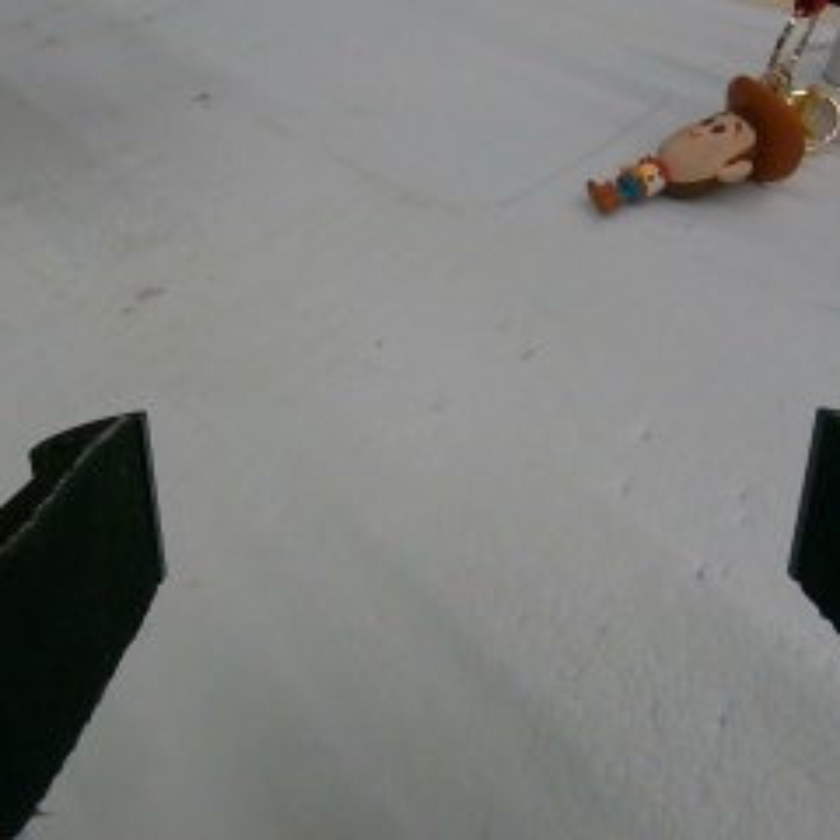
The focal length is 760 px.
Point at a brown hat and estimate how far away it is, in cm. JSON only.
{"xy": [754, 99], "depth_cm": 26.0}
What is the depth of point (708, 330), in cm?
22.8
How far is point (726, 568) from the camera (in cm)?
17.4
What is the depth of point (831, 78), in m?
0.301
